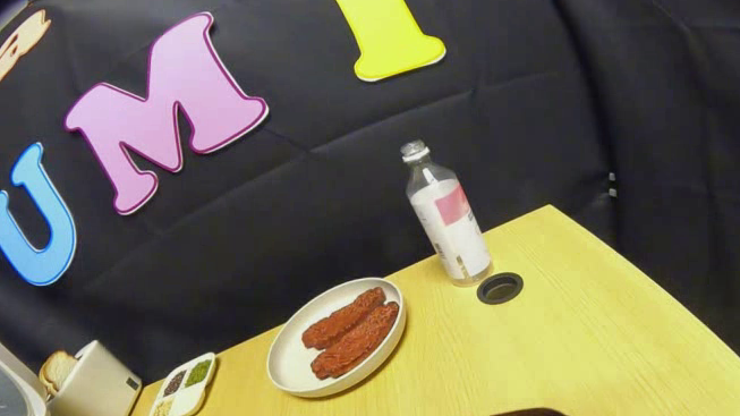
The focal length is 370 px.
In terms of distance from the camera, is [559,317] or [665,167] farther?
[665,167]

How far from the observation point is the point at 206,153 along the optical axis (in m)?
0.60

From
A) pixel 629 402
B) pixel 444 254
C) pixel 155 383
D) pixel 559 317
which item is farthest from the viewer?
pixel 155 383

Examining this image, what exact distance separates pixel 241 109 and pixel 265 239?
27.2 centimetres

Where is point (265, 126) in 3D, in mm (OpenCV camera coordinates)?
(-180, -167, 603)

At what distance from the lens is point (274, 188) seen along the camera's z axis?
63.1 centimetres

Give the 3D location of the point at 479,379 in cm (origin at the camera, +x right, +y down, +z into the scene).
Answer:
(9.8, 17.3, 28.4)

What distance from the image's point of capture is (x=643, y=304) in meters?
0.26

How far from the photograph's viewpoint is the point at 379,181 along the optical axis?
649 millimetres

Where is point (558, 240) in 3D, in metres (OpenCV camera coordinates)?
(0.247, 0.040, 0.436)

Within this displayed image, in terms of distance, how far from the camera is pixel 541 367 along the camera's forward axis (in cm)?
26.1

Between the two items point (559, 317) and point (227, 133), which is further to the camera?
point (227, 133)

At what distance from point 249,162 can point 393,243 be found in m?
0.31

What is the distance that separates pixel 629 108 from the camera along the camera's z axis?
558mm

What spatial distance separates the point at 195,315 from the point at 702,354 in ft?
2.67

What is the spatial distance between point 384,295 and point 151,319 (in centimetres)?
54.3

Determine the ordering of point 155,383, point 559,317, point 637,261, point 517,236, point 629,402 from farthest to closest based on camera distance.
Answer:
point 637,261
point 155,383
point 517,236
point 559,317
point 629,402

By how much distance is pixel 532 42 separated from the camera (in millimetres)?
610

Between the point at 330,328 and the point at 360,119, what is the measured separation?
39.0cm

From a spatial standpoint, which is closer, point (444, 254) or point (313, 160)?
point (444, 254)

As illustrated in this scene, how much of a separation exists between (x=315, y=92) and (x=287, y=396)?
53.0cm

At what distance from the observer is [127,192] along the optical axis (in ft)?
1.95

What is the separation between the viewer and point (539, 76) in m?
0.63
